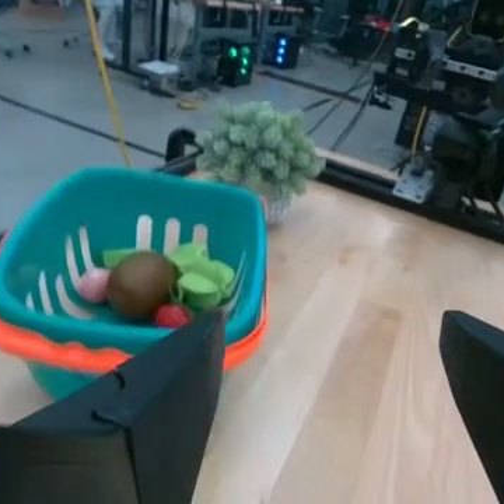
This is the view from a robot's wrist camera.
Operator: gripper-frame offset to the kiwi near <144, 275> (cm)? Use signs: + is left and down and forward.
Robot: [13.2, 8.3, 24.0]
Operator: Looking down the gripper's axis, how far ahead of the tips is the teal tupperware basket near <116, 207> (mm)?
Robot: 312
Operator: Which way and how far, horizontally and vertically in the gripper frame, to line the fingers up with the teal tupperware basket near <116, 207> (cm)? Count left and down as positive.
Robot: [17.7, 4.5]
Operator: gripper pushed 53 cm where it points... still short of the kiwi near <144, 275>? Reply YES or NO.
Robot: NO
